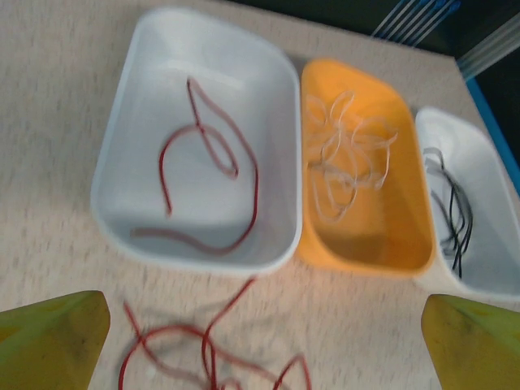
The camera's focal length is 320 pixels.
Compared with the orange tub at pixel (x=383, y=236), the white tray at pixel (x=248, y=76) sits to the left in the photo.
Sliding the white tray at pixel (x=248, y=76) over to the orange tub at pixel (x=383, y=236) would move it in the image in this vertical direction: down.
